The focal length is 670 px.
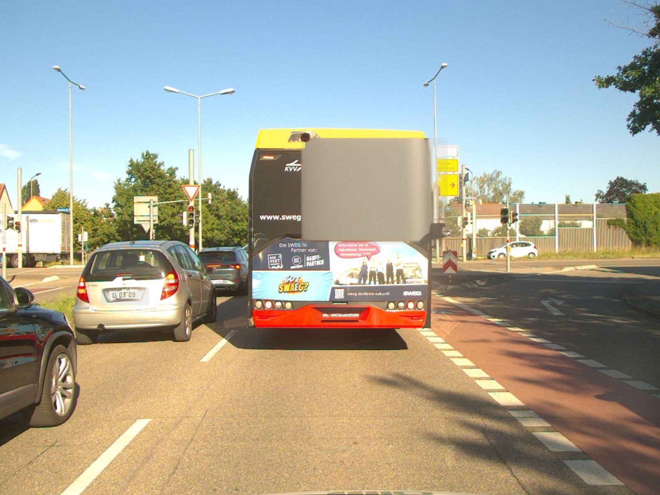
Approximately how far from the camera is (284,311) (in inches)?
357

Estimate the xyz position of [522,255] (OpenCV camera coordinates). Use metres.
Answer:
(13.38, 0.52, 45.88)

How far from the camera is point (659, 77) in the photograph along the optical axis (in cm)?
1249

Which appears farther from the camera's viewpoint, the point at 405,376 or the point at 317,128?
the point at 317,128

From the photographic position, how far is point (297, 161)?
29.6ft

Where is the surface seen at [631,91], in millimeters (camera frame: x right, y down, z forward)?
(6683, -3302, 14594)

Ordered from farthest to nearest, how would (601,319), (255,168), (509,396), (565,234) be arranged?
(565,234), (601,319), (255,168), (509,396)

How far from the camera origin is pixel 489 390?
714 centimetres

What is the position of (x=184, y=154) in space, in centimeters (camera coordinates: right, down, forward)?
(-640, -390, 2951)

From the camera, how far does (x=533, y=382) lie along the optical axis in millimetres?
7439

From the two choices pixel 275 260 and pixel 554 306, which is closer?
pixel 275 260

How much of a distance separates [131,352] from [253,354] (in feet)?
6.15

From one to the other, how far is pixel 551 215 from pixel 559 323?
180 feet

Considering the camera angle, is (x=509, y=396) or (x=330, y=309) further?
(x=330, y=309)

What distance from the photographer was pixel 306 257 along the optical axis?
9.02 meters

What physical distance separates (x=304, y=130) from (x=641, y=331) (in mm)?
7376

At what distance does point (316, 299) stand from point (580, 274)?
23.4 meters

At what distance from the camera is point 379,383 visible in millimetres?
7479

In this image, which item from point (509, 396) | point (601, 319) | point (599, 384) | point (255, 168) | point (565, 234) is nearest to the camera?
point (509, 396)

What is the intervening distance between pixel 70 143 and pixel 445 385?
139ft

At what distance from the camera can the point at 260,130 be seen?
29.8 ft

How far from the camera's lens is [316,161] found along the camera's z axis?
896 centimetres

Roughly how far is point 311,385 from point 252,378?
1.45m
